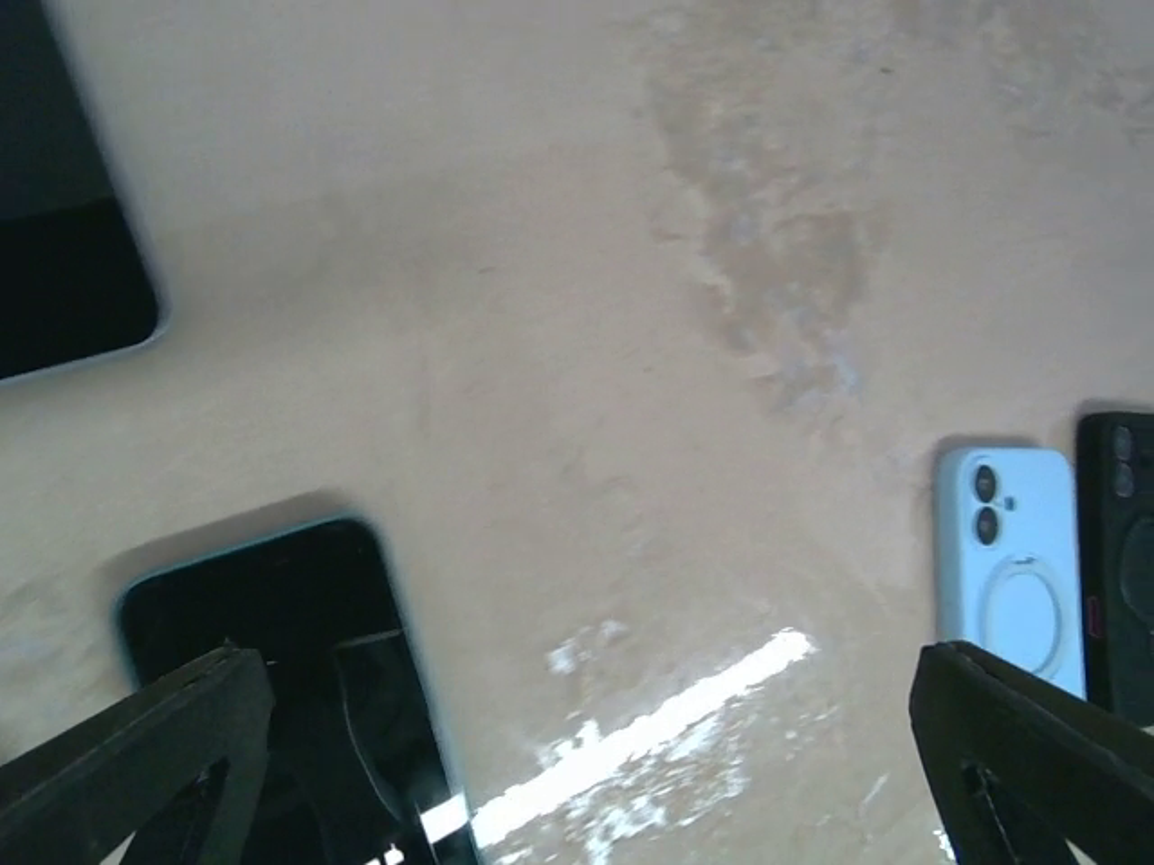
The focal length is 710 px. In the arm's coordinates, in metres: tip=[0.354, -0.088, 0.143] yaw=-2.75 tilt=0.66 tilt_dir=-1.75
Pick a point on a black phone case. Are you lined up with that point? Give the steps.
Black phone case: at (1115, 469)
Going straight down, the gripper lands at: (427, 585)
Offset right in the picture ~ 0.321 m
Offset up in the picture ~ 0.037 m
Picture right, in the arm's axes = (cos(yaw), sin(yaw)) = (cos(-2.75), sin(-2.75)) = (-0.924, -0.382)
Picture up, in the arm's axes = (-sin(yaw), cos(yaw)) = (0.382, -0.924)
Move = offset right * picture right + offset up * picture up = 0.321 * (-0.924, -0.382) + 0.037 * (0.382, -0.924) = (-0.282, -0.157) m
New position = tip + move = (0.354, -0.088) + (-0.282, -0.157) = (0.072, -0.245) m
Distance to move = sqrt((-0.282)**2 + (-0.157)**2) = 0.323 m
Lined up (within 0.02 m)? 0.323 >= 0.02, so no
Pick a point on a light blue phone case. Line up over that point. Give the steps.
Light blue phone case: at (1007, 593)
Going straight down, the gripper lands at: (427, 585)
Offset right in the picture ~ 0.243 m
Offset up in the picture ~ -0.016 m
Picture right, in the arm's axes = (cos(yaw), sin(yaw)) = (cos(-2.75), sin(-2.75)) = (-0.924, -0.382)
Picture up, in the arm's axes = (-sin(yaw), cos(yaw)) = (0.382, -0.924)
Move = offset right * picture right + offset up * picture up = 0.243 * (-0.924, -0.382) + (-0.016) * (0.382, -0.924) = (-0.231, -0.078) m
New position = tip + move = (0.354, -0.088) + (-0.231, -0.078) = (0.123, -0.166) m
Distance to move = sqrt((-0.231)**2 + (-0.078)**2) = 0.244 m
Lined up to begin with (within 0.02 m)? 0.244 >= 0.02, so no
